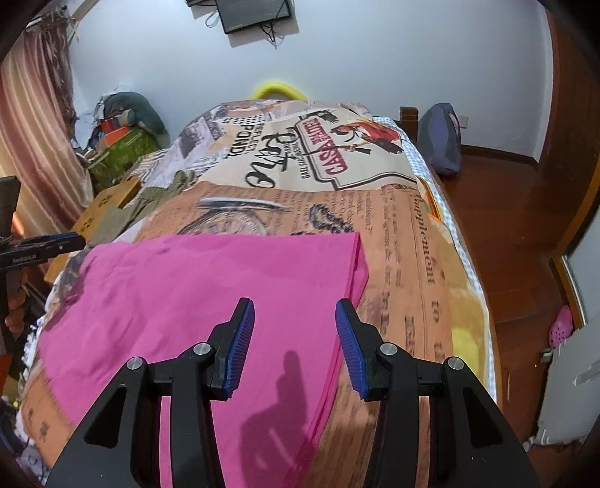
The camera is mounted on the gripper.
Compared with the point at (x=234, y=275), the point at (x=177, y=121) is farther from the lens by 117 cm.
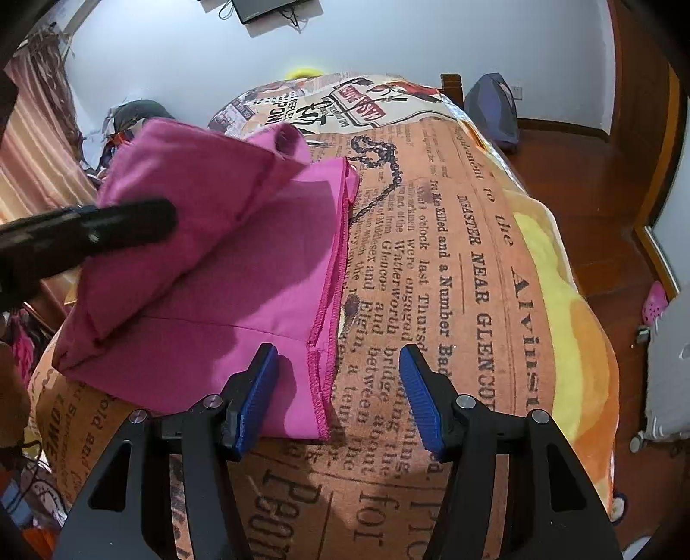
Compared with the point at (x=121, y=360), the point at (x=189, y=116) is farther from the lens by 120 cm.
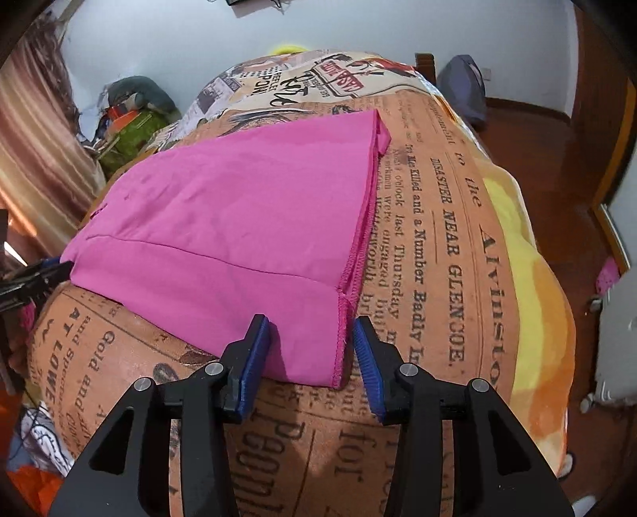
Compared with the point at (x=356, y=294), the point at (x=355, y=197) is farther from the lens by 4 cm.
